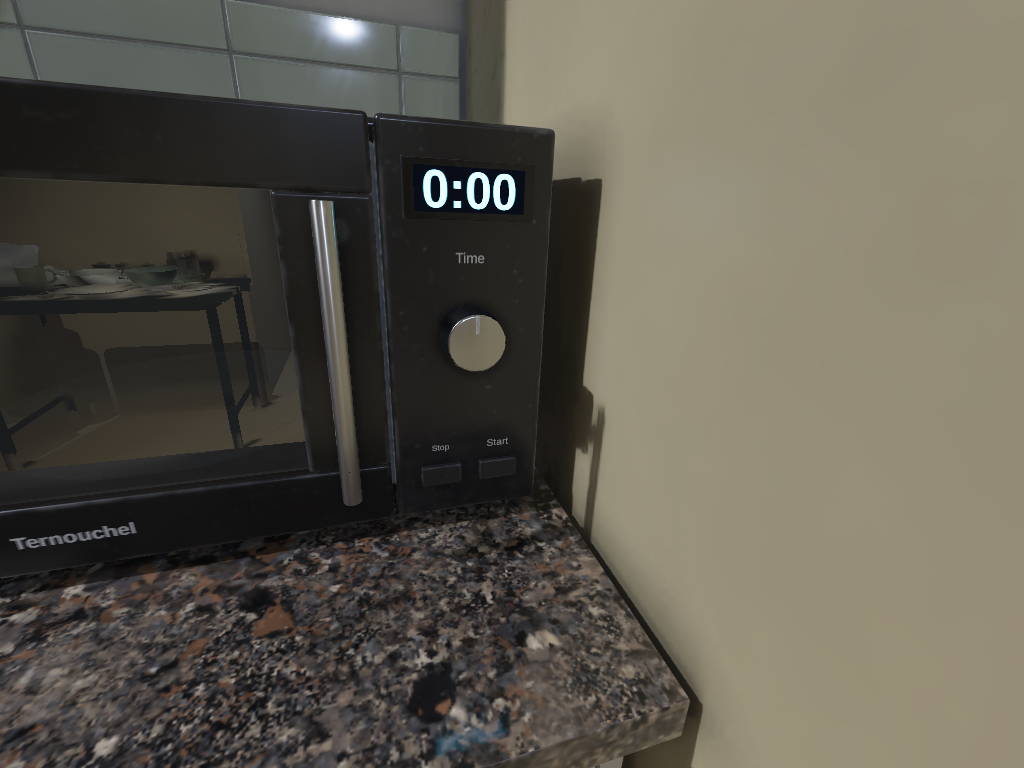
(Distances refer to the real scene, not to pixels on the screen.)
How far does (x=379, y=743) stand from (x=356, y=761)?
1.1 centimetres

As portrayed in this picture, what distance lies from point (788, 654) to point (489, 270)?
257mm

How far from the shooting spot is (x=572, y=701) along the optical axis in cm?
23.9

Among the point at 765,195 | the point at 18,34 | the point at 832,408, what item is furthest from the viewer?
the point at 18,34

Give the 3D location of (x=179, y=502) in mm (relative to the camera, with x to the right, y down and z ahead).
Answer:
(-217, 77, 297)

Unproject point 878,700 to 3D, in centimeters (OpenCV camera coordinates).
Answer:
(12.6, 10.9, 15.7)

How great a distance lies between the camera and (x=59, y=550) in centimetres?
28.6

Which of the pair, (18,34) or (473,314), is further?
(18,34)

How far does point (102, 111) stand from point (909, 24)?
0.328 meters

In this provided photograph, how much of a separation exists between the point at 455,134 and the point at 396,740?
1.061ft

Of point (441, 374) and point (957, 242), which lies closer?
point (957, 242)

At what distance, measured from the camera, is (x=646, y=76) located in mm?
254

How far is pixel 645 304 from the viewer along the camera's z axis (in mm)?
271

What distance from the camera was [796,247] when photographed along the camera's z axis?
0.174m

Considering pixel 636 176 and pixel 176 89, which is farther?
pixel 176 89

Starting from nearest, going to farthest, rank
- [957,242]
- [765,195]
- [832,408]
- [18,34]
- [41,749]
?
1. [957,242]
2. [832,408]
3. [765,195]
4. [41,749]
5. [18,34]

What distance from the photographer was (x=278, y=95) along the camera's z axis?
1.931 feet

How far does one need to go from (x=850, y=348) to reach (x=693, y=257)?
3.61 inches

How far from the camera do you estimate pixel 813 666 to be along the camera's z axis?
181 mm

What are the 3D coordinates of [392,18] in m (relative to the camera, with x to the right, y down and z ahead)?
(-0.157, -0.481, 0.600)

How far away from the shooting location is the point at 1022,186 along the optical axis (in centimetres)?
11.4

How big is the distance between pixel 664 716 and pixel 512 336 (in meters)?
0.240

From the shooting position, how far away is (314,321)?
0.283 metres
